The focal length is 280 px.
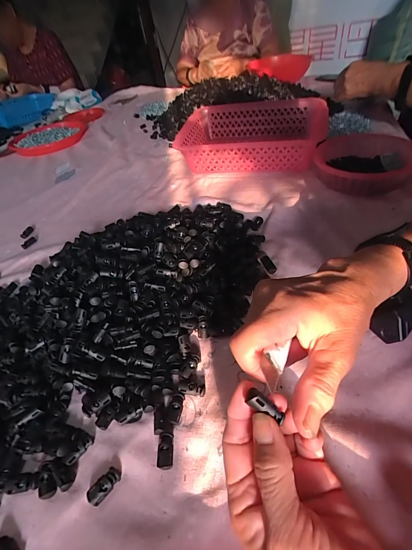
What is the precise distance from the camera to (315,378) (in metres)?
0.179

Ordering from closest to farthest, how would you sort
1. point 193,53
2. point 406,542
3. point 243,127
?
point 406,542 → point 243,127 → point 193,53

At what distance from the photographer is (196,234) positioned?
0.400m

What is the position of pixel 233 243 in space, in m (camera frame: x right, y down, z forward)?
(0.042, -0.048, 0.424)

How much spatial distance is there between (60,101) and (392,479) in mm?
1456

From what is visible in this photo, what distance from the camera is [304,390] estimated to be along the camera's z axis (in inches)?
6.88

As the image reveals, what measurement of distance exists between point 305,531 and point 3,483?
25.7 centimetres

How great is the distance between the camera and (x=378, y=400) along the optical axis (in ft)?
0.848

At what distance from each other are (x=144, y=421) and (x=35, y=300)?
0.730 feet

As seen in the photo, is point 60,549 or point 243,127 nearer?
point 60,549

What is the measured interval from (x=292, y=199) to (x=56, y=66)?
141.0 cm

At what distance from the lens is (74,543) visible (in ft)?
0.710

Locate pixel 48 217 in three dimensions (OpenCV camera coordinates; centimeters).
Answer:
(-32.7, -11.8, 58.1)

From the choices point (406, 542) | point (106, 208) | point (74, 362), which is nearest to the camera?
point (406, 542)

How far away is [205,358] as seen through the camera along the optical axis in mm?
314

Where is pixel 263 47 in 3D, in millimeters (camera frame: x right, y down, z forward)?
(242, -958, 1179)

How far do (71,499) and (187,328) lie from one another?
7.15 inches

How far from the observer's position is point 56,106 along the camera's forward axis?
1134mm

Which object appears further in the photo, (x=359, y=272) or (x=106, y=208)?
(x=106, y=208)

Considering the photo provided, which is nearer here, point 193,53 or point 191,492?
point 191,492

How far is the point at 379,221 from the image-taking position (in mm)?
442

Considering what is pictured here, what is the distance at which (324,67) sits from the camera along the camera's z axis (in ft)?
5.624

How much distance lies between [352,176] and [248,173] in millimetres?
208
